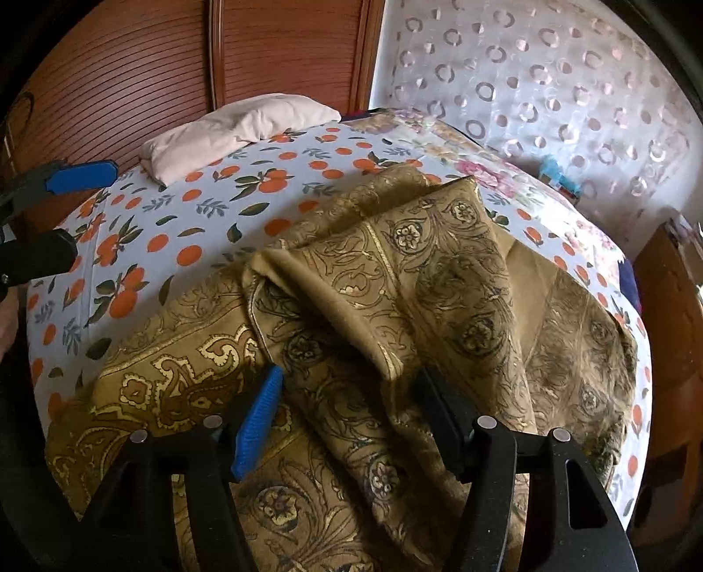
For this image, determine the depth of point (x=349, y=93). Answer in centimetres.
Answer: 99.9 cm.
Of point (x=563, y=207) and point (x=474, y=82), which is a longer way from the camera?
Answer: Point (x=474, y=82).
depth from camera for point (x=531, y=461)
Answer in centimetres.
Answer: 6.1 cm.
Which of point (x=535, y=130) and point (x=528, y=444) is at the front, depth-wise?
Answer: Point (x=528, y=444).
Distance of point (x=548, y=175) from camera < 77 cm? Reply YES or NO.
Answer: NO.
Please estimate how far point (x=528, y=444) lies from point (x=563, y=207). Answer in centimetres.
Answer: 132.8 cm.
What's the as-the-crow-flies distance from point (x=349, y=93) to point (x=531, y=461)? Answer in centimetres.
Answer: 138.3 cm.
